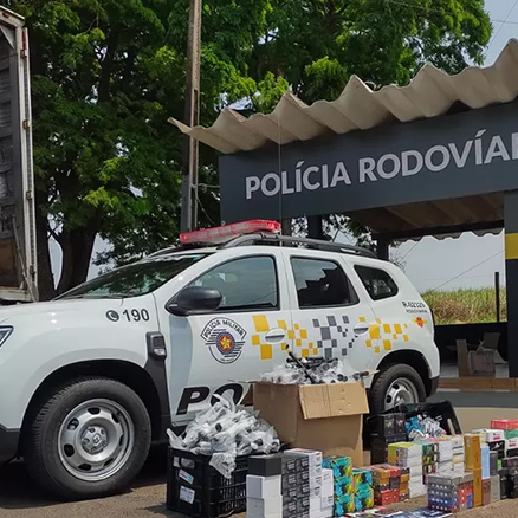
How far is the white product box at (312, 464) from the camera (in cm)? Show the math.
Opposite edges: (291, 448), (319, 485)
Real size ≈ 27.1 cm
Apparent size = √((319 − 291)² + (485 − 448)²) = 46 px
Focal length ≈ 780 px
Depth = focal length × real size / apparent size = 780 × 27.1 / 46 = 459.5 cm
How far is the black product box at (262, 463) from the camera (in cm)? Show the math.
Opposite edges: (247, 467), (282, 464)
Real size ≈ 20.1 cm
Apparent size = √((282 − 247)² + (467 − 464)²) = 35 px
Depth = focal length × real size / apparent size = 780 × 20.1 / 35 = 447.9 cm
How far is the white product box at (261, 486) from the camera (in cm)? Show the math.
Opposite edges: (246, 486), (281, 486)
Real size ≈ 20.4 cm
Apparent size = 281 − 246 = 35 px
Depth = focal length × real size / apparent size = 780 × 20.4 / 35 = 454.6 cm
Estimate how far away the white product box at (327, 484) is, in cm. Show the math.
Opposite edges: (326, 468), (327, 497)
Real size ≈ 18.0 cm
Apparent size = √((327 − 326)² + (497 − 468)²) = 29 px
Depth = focal length × real size / apparent size = 780 × 18.0 / 29 = 484.1 cm
